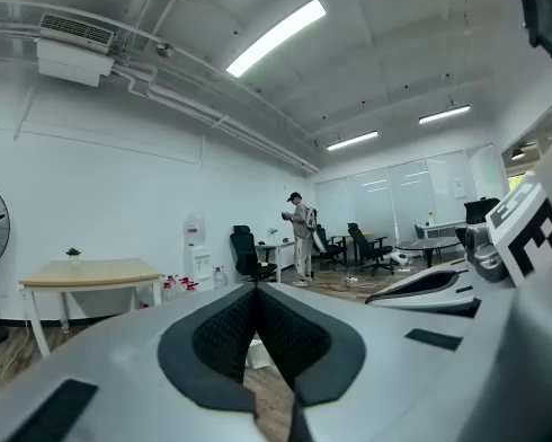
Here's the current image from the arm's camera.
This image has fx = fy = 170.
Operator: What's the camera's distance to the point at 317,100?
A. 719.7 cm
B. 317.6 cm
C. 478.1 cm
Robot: B
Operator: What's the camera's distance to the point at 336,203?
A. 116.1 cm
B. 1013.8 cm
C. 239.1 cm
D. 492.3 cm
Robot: D
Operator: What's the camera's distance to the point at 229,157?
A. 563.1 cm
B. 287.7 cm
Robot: B
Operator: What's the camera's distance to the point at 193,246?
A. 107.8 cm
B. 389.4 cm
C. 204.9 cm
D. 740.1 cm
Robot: C
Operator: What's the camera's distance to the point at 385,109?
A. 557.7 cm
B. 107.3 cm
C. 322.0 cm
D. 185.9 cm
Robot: C
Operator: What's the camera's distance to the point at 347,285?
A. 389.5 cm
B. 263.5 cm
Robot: B
